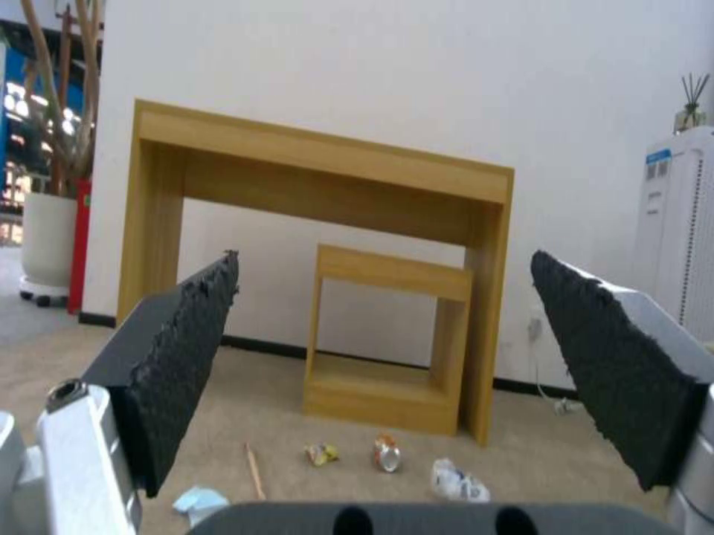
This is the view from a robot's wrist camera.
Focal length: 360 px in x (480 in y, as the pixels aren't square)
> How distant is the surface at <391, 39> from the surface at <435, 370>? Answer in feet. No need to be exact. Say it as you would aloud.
four feet
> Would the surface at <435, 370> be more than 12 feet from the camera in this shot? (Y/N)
N
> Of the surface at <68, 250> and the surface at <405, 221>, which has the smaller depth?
the surface at <405, 221>
